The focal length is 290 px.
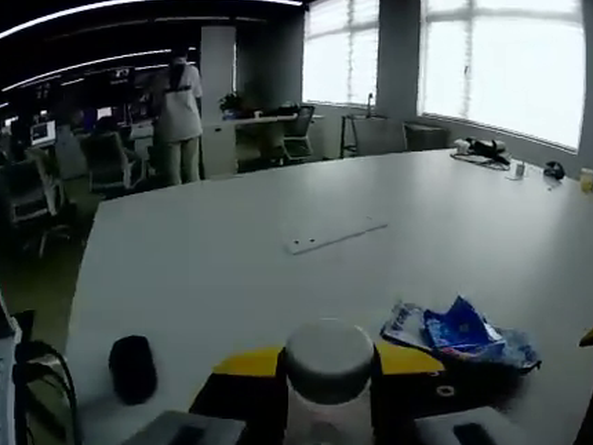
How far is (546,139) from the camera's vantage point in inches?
66.16

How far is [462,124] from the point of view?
239.4 cm

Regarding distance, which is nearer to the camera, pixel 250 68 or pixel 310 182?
pixel 310 182

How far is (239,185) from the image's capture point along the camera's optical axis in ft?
3.223

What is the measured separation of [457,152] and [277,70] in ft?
14.790

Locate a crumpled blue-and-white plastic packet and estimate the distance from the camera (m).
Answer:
(462, 334), 0.304 m

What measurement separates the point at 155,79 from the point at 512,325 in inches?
115.25

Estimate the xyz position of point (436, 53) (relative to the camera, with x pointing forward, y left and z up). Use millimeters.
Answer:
(2399, -1416, 1785)

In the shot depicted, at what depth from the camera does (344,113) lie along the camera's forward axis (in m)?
3.850

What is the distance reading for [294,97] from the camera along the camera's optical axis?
4846 mm

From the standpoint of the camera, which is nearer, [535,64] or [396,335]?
[396,335]

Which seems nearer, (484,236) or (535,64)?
(484,236)

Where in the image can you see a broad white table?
[239,262]

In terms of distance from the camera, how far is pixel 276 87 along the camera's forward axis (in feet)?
17.264

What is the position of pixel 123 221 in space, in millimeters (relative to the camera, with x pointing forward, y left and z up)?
(728, 499, 2)

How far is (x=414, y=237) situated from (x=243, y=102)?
345.5 centimetres

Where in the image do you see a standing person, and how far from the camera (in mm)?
[179, 117], 2381 mm

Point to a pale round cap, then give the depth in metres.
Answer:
[328, 349], 0.102 metres

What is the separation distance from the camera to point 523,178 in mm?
1142

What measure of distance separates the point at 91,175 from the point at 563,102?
414.8 centimetres

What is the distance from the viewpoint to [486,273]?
47.2 centimetres

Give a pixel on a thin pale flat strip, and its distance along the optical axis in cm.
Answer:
(335,237), 62.8 cm
